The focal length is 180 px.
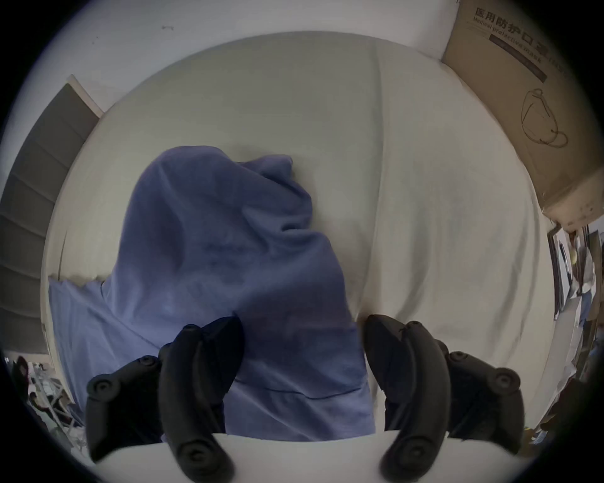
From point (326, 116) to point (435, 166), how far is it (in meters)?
0.10

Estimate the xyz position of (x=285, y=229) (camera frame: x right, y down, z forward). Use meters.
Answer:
(-0.009, -0.007, 0.098)

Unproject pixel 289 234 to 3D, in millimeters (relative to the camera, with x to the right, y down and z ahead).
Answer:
(-7, -4, 96)

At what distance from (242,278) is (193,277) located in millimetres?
35

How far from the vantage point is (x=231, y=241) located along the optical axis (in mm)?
102

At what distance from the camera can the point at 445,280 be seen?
0.09 metres

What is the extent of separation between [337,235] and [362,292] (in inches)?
1.33

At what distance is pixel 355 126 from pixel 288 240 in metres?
0.11

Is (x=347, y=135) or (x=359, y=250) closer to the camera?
(x=359, y=250)

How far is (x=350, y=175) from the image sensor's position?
10.8 centimetres

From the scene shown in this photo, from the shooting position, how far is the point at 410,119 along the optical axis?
4.88 inches

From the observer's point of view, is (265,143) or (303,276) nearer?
(303,276)

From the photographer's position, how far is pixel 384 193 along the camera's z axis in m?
0.10

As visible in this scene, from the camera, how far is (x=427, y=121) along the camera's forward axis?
0.408 feet

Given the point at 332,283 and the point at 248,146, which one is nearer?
the point at 332,283

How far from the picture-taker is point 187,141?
0.13m

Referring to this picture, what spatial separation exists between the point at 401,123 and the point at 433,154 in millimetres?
40

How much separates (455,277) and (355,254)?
0.07 metres

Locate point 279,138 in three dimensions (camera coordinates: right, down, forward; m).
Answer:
(-0.017, -0.078, 0.120)

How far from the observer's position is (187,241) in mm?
106

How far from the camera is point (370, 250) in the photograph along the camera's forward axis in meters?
0.10
